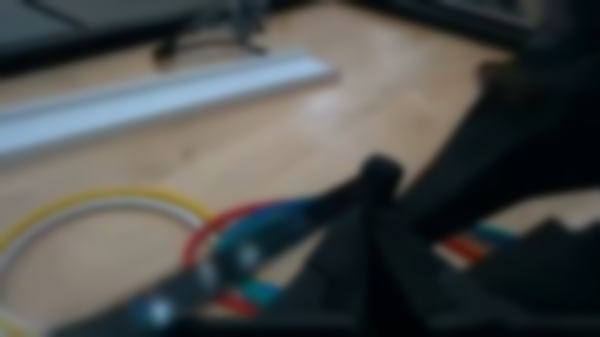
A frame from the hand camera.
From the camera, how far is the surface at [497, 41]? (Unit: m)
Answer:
0.513
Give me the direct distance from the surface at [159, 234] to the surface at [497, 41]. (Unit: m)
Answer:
0.465
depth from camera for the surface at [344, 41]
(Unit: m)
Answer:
0.478
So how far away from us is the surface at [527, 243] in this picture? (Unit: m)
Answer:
0.146
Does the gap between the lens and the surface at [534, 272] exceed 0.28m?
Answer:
no
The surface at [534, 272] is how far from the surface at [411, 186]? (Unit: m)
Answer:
0.046
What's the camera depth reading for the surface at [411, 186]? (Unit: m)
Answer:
0.133
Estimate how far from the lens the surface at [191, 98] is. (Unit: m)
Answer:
0.328
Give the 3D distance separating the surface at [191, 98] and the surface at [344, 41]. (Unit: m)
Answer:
0.218
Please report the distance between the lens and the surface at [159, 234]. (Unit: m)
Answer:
0.215
